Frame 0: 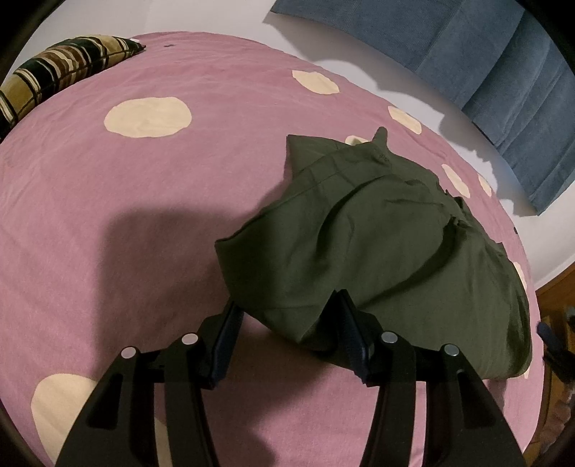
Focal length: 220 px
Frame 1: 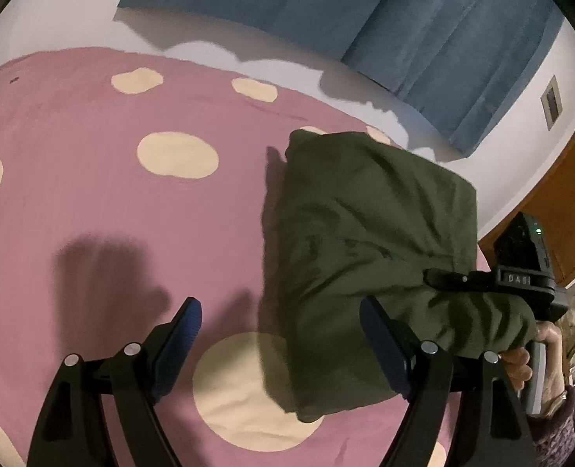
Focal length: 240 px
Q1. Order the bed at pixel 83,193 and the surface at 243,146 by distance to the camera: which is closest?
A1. bed at pixel 83,193

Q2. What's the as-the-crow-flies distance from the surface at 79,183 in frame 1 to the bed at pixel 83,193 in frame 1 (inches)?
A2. 0.7

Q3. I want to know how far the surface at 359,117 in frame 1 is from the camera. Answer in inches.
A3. 32.3

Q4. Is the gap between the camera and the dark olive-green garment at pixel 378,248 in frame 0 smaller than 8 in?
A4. Yes

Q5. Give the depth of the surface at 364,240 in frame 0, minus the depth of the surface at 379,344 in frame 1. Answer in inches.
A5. 2.2

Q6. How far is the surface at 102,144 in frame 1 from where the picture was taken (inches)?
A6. 8.0

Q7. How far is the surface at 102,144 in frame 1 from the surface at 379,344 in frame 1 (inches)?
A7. 12.6

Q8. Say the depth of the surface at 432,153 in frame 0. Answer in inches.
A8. 15.8

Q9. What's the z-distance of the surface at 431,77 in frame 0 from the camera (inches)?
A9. 16.8

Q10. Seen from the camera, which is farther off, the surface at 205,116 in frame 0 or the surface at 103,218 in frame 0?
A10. surface at 205,116 in frame 0

